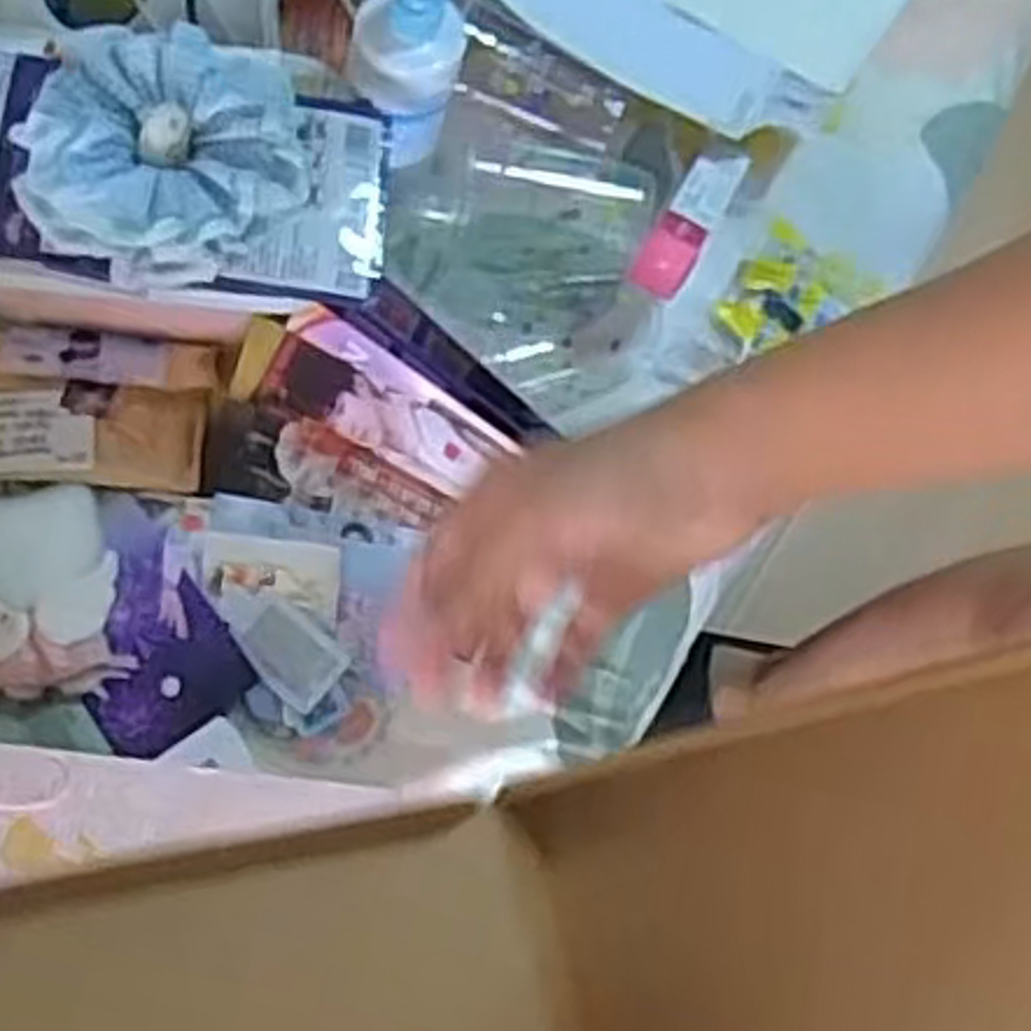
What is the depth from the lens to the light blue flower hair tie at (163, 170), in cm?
71.8
